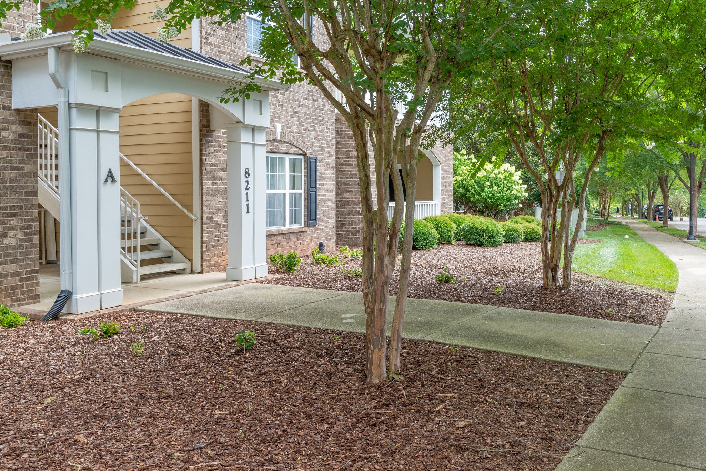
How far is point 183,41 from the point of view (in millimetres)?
10930

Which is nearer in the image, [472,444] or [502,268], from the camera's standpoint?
[472,444]

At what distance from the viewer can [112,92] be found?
772 cm

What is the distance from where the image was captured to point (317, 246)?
14.3 meters

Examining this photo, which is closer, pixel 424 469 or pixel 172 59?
pixel 424 469

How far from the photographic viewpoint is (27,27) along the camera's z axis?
7168mm

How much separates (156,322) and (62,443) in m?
3.48

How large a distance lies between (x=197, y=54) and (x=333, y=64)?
5522 mm

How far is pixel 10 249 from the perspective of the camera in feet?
25.2

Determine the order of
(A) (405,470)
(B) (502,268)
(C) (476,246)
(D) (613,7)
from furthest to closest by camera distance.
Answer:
(C) (476,246) > (B) (502,268) > (D) (613,7) > (A) (405,470)

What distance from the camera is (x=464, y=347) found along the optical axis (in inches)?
239

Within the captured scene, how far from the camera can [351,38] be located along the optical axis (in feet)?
15.1

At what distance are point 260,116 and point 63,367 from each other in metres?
6.08

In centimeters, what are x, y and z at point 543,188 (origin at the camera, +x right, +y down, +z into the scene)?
(298, -73, 934)

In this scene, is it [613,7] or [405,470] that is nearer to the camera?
[405,470]

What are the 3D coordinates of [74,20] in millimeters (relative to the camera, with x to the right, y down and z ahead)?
(-5667, -4378, 12148)

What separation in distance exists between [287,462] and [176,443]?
78 cm

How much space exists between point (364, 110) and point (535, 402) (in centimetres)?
261

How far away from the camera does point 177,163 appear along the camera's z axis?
439 inches

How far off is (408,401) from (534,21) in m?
4.86

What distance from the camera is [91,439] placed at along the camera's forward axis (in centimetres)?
387

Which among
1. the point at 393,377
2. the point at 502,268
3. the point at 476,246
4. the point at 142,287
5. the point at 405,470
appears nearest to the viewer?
the point at 405,470

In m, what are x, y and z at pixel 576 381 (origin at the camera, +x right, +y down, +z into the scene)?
(1.90, 1.24, 5.08)
